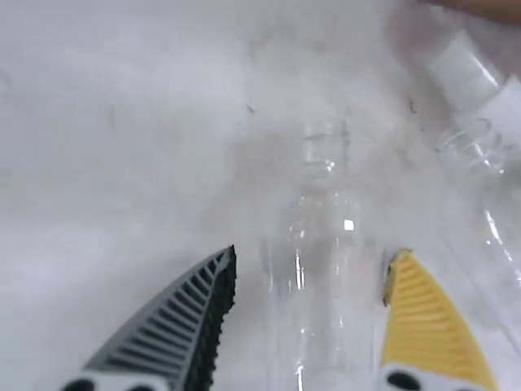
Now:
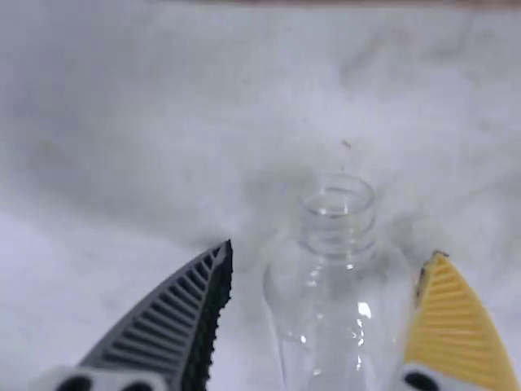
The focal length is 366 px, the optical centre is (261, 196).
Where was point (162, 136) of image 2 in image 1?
[95, 77]
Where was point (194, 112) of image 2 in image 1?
[129, 60]
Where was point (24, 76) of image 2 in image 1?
out of view
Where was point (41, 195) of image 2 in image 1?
out of view
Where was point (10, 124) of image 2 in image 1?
out of view
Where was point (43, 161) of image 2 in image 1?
out of view
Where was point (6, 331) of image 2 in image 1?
out of view
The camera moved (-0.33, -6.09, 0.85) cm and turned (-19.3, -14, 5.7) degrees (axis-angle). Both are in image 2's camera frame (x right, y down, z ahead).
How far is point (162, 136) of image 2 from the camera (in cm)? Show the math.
Same point in image 1: (95, 77)
Lens distortion: small
Without the rotation = (95, 77) rotated by (19.3, 14, -5.7) degrees = (158, -48)
Shift in y = -48 - 136 = -184 px
Pixels from centre = -48 - 196 = -244 px
Depth = (focal length * move down - pixels from centre * move ahead) / shift = (366 * (-6.09) - (-244) * 0.85) / (-184) = (-2228.94 - (-207.4)) / (-184) = -2021.54 / (-184) = 11.0 cm
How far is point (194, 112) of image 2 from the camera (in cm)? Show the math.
Same point in image 1: (129, 60)
Lens distortion: small
Without the rotation = (129, 60) rotated by (19.3, 14, -5.7) degrees = (187, -79)
Shift in y = -79 - 112 = -191 px
Pixels from centre = -79 - 196 = -275 px
Depth = (focal length * move down - pixels from centre * move ahead) / shift = (366 * (-6.09) - (-275) * 0.85) / (-191) = (-2228.94 - (-233.75)) / (-191) = -1995.19 / (-191) = 10.4 cm
